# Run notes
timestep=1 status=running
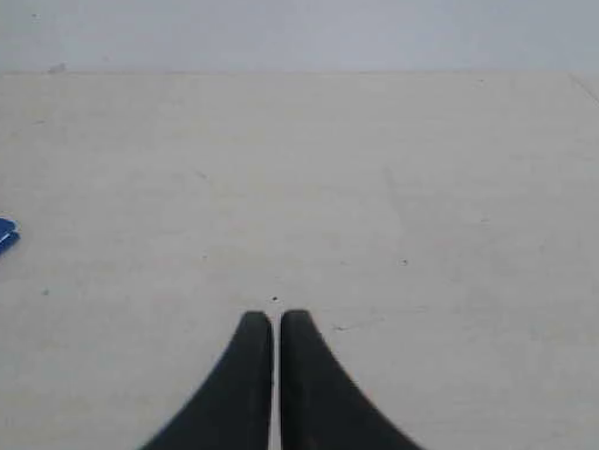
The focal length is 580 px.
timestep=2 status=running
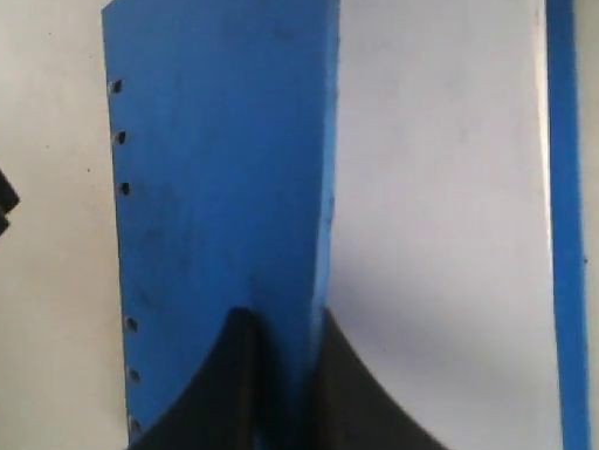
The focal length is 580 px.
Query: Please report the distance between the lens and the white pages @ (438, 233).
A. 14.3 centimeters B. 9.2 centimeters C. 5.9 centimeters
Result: A
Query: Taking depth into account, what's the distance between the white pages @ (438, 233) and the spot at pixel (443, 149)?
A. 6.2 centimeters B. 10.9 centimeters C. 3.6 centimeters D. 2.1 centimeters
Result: D
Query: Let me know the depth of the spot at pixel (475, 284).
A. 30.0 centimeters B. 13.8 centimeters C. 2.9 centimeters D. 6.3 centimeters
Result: B
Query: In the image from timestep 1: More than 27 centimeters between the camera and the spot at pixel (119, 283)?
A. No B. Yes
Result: B
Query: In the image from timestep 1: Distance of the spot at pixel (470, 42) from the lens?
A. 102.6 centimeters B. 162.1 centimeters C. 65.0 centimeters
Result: C
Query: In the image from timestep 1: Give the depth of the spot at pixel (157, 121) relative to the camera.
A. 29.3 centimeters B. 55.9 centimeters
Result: B
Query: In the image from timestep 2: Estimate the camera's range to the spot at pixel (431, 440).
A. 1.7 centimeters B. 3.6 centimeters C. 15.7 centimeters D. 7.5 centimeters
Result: D
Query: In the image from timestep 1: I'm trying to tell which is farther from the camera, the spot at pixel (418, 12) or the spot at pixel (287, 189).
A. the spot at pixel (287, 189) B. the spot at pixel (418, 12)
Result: B
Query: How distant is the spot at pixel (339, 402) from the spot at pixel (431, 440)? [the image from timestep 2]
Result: 1.3 centimeters
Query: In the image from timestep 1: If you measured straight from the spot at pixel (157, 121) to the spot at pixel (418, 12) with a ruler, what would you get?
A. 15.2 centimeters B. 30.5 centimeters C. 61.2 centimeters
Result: B
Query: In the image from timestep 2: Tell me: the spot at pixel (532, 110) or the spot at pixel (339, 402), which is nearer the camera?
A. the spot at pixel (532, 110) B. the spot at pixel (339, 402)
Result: B
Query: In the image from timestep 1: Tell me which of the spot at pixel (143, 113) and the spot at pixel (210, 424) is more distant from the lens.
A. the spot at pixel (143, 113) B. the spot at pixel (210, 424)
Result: A
